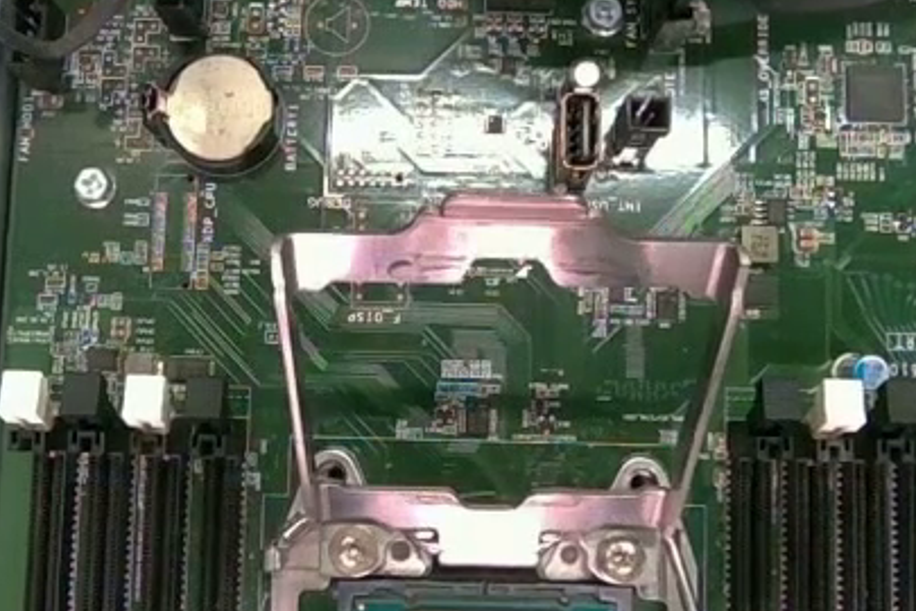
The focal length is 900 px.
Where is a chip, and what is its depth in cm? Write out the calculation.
Location: (876, 93)
Edges: (844, 93), (905, 93)
Size in pixels = 905 − 844 = 61 px
Actual size ≈ 1.2 cm
Distance = focal length × actual size / size in pixels = 900 × 1.2 / 61 = 17.7 cm
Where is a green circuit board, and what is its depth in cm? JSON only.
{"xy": [826, 132], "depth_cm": 16.8}
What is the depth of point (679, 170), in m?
0.168
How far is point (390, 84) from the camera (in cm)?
16.9
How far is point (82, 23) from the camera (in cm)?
15.6
